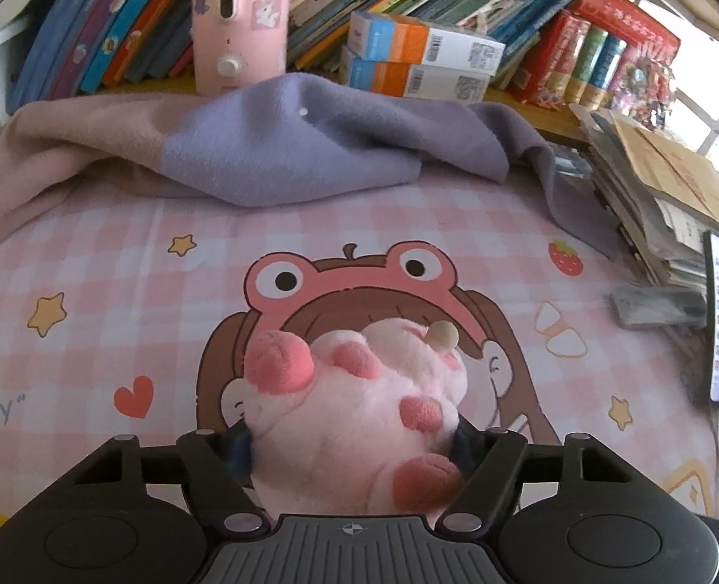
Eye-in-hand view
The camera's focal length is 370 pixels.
For the plush toy @ [353, 407] versus the blanket @ [292, 141], closer to the camera is the plush toy.
Relative to the camera, the point at [296, 126] sits at a depth of 0.24 m.
The point at [166, 157] sits 0.21 m from the camera.
Of the pair the sheet @ [103, 278] and the point at [382, 52], the one farther out is the point at [382, 52].
The scene depth at the point at [203, 243] is 0.24 m.
The distance between the lens and the point at [200, 297] is 0.21 m.
The straight-line distance between the plush toy @ [353, 407] and the sheet @ [103, 278] is 0.20 m.
